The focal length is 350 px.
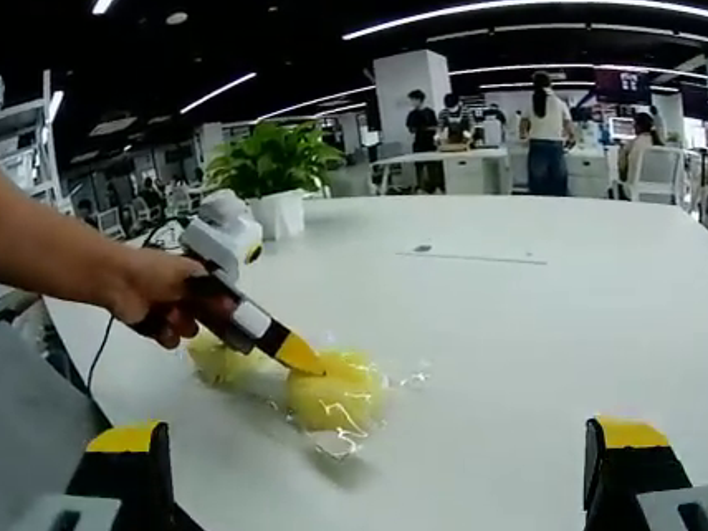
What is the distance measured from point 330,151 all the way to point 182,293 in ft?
2.455

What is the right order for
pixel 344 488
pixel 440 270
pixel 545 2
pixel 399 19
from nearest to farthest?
pixel 344 488 < pixel 440 270 < pixel 545 2 < pixel 399 19

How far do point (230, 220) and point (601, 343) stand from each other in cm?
40.3

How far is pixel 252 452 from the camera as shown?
257mm

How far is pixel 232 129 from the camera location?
547.1cm

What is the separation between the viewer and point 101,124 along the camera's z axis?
14.940 ft

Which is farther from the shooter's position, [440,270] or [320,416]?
[440,270]

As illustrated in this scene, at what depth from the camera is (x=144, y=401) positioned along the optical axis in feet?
1.097

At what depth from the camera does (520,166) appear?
292.4cm

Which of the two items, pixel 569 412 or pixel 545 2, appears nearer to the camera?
pixel 569 412

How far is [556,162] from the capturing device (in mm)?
2309

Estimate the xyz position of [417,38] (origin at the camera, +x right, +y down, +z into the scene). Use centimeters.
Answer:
(87.1, -333.7, 428.8)

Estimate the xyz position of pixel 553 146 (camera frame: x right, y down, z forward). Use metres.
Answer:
(1.522, -0.938, 2.274)

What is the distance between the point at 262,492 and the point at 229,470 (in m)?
0.040

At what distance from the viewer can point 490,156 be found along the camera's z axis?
9.707 ft

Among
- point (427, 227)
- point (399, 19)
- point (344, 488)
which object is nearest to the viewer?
point (344, 488)

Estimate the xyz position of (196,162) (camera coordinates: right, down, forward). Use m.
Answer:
(-2.776, -1.791, 5.492)

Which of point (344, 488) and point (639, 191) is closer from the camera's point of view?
point (344, 488)

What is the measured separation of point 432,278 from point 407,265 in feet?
0.272

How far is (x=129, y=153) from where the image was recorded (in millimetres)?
5064

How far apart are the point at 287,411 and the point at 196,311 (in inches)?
4.94

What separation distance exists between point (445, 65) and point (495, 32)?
114.2cm

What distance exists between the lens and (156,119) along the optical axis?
17.136ft
